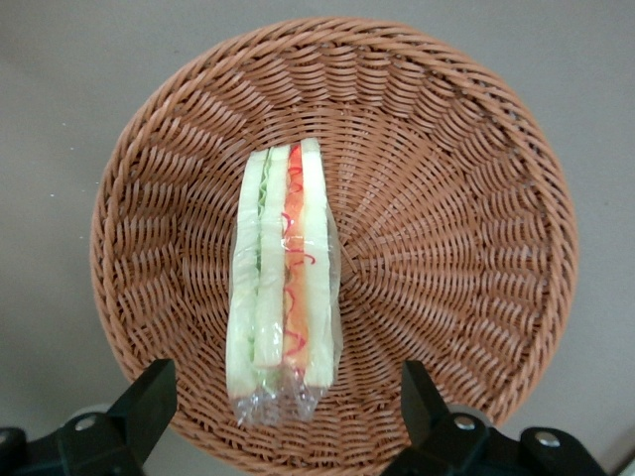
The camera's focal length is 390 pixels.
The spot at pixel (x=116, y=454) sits 9 cm from the camera.
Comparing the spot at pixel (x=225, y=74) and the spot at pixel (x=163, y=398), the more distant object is the spot at pixel (x=225, y=74).
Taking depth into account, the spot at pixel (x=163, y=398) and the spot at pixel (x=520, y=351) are 21 cm apart.
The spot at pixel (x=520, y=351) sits 24 cm from the camera.
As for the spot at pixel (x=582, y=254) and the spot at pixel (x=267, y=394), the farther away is the spot at pixel (x=582, y=254).
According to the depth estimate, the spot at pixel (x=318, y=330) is 17 cm from the camera.
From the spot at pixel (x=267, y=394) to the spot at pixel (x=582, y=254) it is 25 cm.
